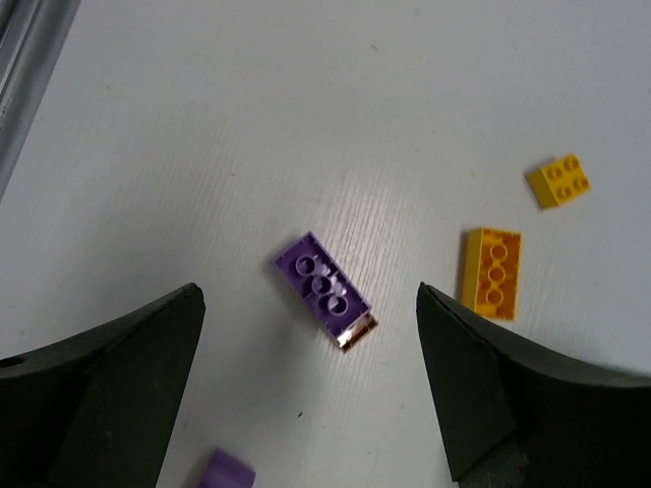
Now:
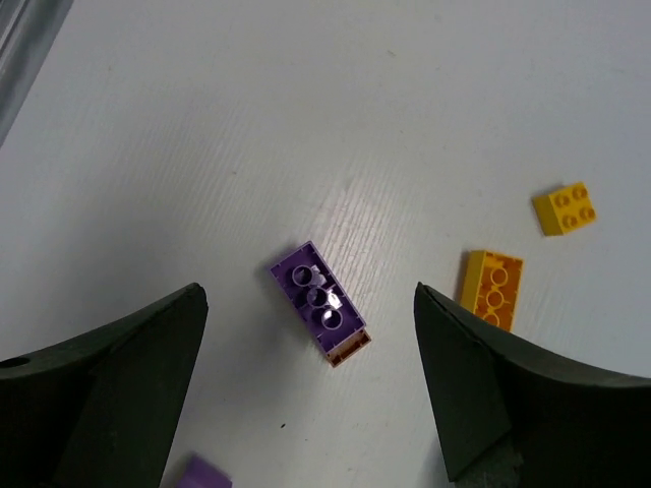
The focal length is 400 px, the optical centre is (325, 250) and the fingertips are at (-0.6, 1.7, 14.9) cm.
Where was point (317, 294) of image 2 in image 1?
[322, 283]
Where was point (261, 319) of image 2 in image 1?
[269, 310]
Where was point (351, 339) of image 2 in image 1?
[359, 324]
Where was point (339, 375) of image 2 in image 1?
[350, 361]
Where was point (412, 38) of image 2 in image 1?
[392, 32]
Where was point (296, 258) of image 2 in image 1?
[298, 249]
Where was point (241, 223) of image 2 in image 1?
[243, 221]
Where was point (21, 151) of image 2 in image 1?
[31, 172]
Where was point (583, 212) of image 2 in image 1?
[576, 183]
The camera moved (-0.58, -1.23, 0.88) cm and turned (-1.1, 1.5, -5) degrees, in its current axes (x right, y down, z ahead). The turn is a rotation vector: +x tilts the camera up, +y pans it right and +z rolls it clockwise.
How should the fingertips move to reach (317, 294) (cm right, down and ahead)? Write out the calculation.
Same point in image 1: (322, 283)
Lens distortion: small
With the camera's turn undone = (322, 283) rotated by (1.1, -1.5, 5) degrees = (309, 274)
Shift in y = 274 - 294 = -20 px
Pixels from centre = 274 - 250 = 24 px
Depth = (focal length * move down - pixels from centre * move ahead) / shift = (400 * (-1.23) - 24 * 0.88) / (-20) = (-492 - 21.12) / (-20) = -513.12 / (-20) = 25.7 cm
Right of the camera = (x - centre x) * depth / focal length = (317 - 325) * 25.7 / 400 = -0.5 cm
Down from the camera = (y - centre y) * depth / focal length = (294 - 250) * 25.7 / 400 = 2.8 cm
Offset = (right, down, depth) - fingertips = (-0.5, 2.8, 25.7) - (-0.6, 1.7, 14.9) = (0.1, 1.1, 10.8) cm
Would the fingertips close on that exact spot? no
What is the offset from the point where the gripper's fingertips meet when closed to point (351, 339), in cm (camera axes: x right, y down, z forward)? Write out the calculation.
Same point in image 1: (359, 324)
Lens distortion: small
With the camera's turn undone = (359, 324) rotated by (1.1, -1.5, 5) degrees = (342, 318)
Shift in y = 318 - 339 = -21 px
Pixels from centre = 318 - 250 = 68 px
Depth = (focal length * move down - pixels from centre * move ahead) / shift = (400 * (-1.23) - 68 * 0.88) / (-21) = (-492 - 59.84) / (-21) = -551.84 / (-21) = 26.3 cm
Right of the camera = (x - centre x) * depth / focal length = (351 - 325) * 26.3 / 400 = 1.7 cm
Down from the camera = (y - centre y) * depth / focal length = (339 - 250) * 26.3 / 400 = 5.9 cm
Offset = (right, down, depth) - fingertips = (1.7, 5.9, 26.3) - (-0.6, 1.7, 14.9) = (2.3, 4.2, 11.4) cm
Would the fingertips close on that exact spot? no
